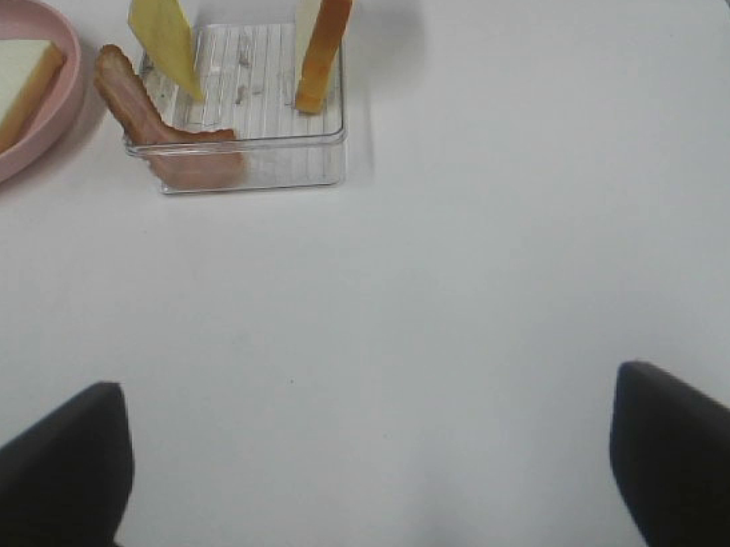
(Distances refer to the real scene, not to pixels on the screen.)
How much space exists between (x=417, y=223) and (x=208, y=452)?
0.593 feet

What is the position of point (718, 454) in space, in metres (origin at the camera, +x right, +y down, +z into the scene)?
(0.047, 0.024, 0.090)

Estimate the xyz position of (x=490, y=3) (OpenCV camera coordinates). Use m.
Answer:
(0.101, -0.217, 0.530)

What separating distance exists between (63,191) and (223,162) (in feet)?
0.383

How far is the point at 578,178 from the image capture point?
0.430 metres

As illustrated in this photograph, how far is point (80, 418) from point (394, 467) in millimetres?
251

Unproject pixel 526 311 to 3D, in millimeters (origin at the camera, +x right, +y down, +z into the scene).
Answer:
(91, 21, 379)

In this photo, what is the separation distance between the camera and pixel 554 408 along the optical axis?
348 millimetres

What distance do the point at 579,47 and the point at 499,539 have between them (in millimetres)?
358

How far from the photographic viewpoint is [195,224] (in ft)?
1.382

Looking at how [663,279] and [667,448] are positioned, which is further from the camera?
[663,279]

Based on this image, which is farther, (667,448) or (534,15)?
(534,15)

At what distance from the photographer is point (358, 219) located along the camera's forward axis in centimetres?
41.8

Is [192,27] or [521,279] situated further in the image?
[192,27]

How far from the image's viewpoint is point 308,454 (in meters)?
0.340

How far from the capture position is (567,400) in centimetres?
35.0

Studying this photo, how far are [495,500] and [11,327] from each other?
11.14 inches

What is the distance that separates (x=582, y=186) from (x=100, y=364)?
309 mm

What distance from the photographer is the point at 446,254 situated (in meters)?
0.402

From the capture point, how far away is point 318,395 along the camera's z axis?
1.170ft

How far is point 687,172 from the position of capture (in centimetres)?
42.9

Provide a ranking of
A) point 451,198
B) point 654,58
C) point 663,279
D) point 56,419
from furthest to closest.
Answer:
point 654,58, point 451,198, point 663,279, point 56,419

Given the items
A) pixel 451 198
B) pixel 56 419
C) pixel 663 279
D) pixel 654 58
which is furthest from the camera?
pixel 654 58
